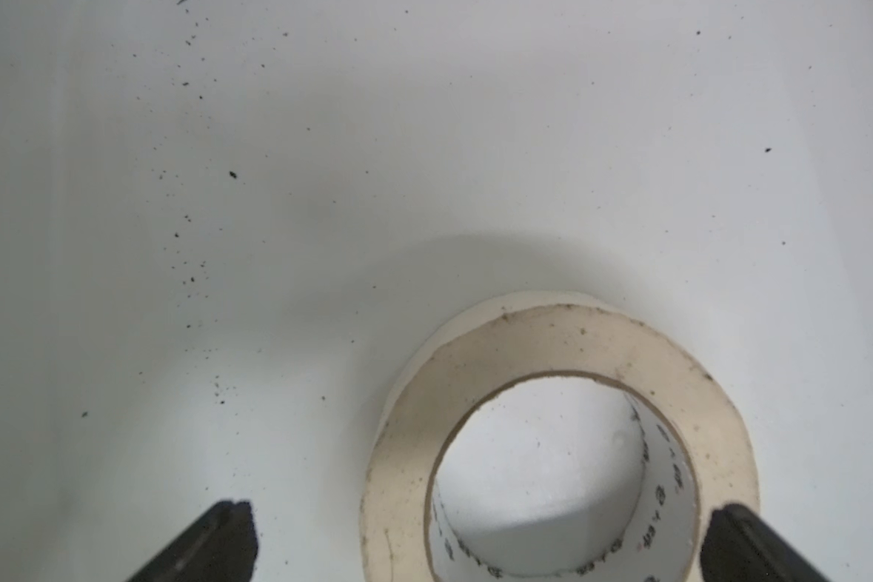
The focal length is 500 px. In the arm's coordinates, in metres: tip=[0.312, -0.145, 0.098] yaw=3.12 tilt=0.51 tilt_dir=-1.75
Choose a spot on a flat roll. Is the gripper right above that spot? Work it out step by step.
Flat roll: at (405, 475)
Going straight down, the gripper lands at: (467, 411)
Error right in the picture ≈ -0.019 m
Error up in the picture ≈ -0.007 m
Picture right, in the arm's axes = (cos(yaw), sin(yaw)) = (cos(3.12), sin(3.12)) = (-1.000, 0.022)
Picture up, in the arm's axes = (-sin(yaw), cos(yaw)) = (-0.022, -1.000)
Move = error right * picture right + error up * picture up = -0.019 * (-1.000, 0.022) + (-0.007) * (-0.022, -1.000) = (0.019, 0.007) m
Goal = tip + move = (0.312, -0.145) + (0.019, 0.007) = (0.331, -0.138) m
Length of the move = sqrt(0.019^2 + 0.007^2) = 0.02025 m
Lined up (within 0.02 m)? 0.02025 >= 0.02, so no
